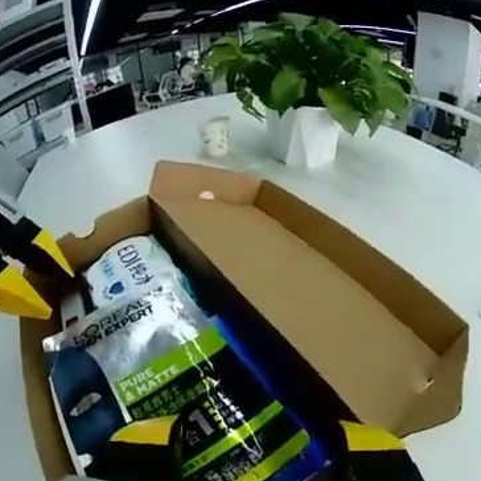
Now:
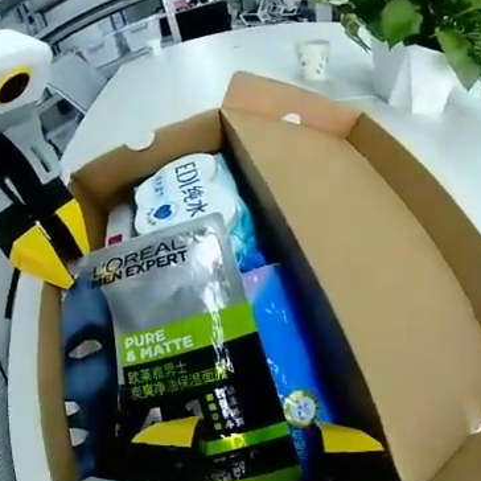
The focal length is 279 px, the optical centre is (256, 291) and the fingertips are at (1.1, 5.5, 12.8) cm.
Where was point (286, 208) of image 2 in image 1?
[220, 265]
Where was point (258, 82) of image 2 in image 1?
[176, 168]
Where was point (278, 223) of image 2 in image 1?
[214, 282]
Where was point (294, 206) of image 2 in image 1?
[226, 262]
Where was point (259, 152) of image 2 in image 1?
[188, 225]
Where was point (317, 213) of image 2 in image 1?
[244, 266]
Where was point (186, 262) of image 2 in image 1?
[154, 313]
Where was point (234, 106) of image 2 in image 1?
[160, 192]
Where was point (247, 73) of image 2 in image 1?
[167, 161]
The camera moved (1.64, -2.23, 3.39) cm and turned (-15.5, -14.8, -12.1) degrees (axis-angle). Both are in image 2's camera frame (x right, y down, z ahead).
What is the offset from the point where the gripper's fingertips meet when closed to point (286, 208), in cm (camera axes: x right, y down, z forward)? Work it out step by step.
In image 1: (220, 265)
Lens distortion: too large to triangulate
Depth by eye ≈ 14.0 cm
Right of the camera ≈ 1.6 cm
Down from the camera ≈ -4.4 cm
Offset = (right, down, depth) - fingertips = (1.6, -4.4, 14.0) - (1.1, 5.5, 12.8) = (0.5, -9.9, 1.2) cm
Between the fingers? no
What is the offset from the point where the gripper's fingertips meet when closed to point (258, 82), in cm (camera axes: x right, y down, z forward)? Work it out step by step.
In image 1: (176, 168)
Lens distortion: too large to triangulate
Depth by eye ≈ 19.5 cm
Right of the camera ≈ 0.2 cm
Down from the camera ≈ -18.4 cm
Offset = (right, down, depth) - fingertips = (0.2, -18.4, 19.5) - (1.1, 5.5, 12.8) = (-0.9, -23.9, 6.7) cm
Between the fingers? no
